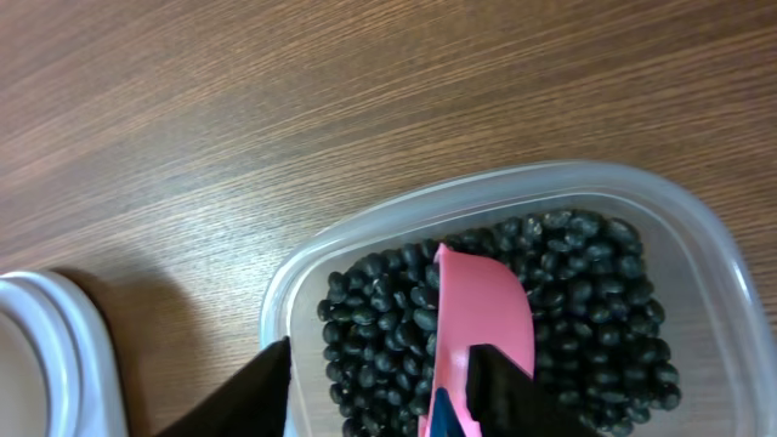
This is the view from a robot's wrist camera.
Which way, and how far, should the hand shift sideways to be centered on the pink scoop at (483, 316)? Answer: The sideways correction needed to align the end effector with the pink scoop at (483, 316) is 34 mm to the right.
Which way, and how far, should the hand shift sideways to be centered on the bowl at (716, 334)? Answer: The sideways correction needed to align the end effector with the bowl at (716, 334) is 143 mm to the right.
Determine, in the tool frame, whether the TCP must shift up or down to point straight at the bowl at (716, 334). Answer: In the tool frame, the vertical direction toward the bowl at (716, 334) is down.
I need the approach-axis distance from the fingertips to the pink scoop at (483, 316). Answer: Ignoring sideways offset, the pink scoop at (483, 316) is ahead of the fingertips along the tool axis by 37 mm.
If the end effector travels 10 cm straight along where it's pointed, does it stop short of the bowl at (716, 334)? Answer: no
